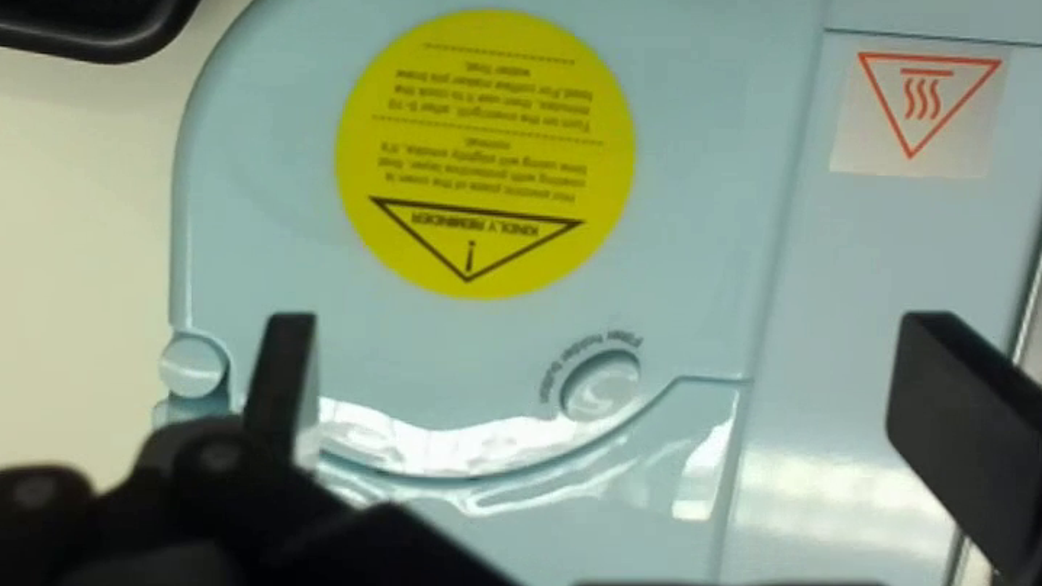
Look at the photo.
camera to the yellow sticker distance pls
Round it.
=> 9 inches
is the yellow sticker over 1 inch wide
Yes or no?
=> yes
How far off is the small round button from whoever took this picture? Round it.
=> 10 inches
